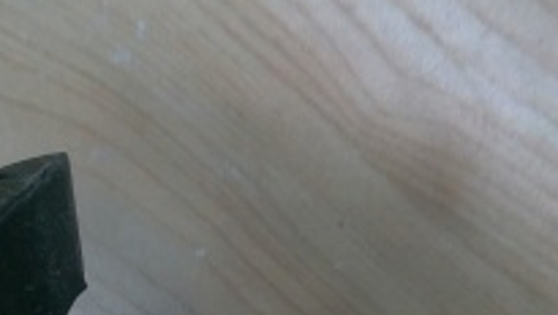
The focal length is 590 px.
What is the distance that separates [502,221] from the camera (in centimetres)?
12.6

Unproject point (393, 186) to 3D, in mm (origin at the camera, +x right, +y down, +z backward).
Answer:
(24, 6, -124)

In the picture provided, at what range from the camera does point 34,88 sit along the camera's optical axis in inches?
4.77

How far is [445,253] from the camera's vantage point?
0.13m

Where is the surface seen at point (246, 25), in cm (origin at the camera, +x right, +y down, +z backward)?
(-0.6, -2.7, -12.0)

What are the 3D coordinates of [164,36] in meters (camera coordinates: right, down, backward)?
(-0.023, -0.024, -0.120)

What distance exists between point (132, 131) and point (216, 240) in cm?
2.8

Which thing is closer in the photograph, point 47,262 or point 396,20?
point 47,262

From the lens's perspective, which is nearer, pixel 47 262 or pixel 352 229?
pixel 47 262

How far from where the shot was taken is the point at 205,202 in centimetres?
12.4

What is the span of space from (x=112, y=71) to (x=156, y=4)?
0.02 meters

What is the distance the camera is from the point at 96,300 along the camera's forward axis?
4.97 inches

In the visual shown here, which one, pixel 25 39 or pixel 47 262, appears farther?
pixel 25 39

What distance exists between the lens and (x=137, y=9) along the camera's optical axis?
4.72 inches

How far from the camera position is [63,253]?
0.268 feet

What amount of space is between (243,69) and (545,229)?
2.90 inches

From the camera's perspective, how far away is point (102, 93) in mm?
122

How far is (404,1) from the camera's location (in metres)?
0.12

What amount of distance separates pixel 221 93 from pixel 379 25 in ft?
0.12
